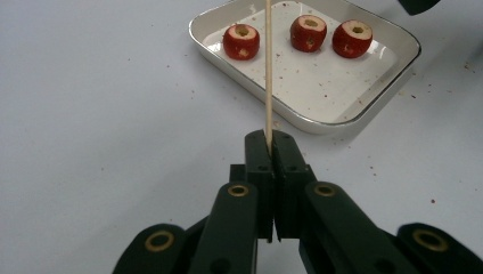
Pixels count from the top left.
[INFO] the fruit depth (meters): 0.184
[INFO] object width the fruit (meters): 0.028
